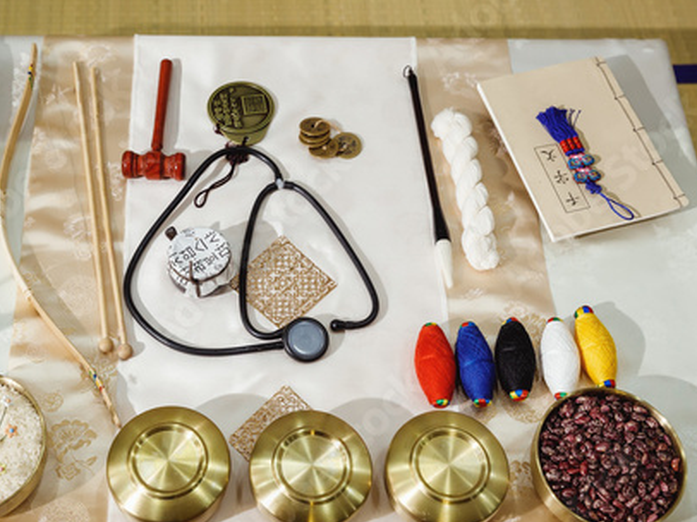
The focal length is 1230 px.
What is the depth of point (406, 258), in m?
1.246
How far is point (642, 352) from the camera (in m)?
1.203
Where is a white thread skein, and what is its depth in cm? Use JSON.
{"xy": [467, 188], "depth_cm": 125.9}
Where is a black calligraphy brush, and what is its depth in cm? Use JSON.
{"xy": [431, 184], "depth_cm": 127.8}
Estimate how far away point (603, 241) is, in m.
1.265
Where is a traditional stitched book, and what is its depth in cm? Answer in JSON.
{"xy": [596, 138], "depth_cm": 129.2}
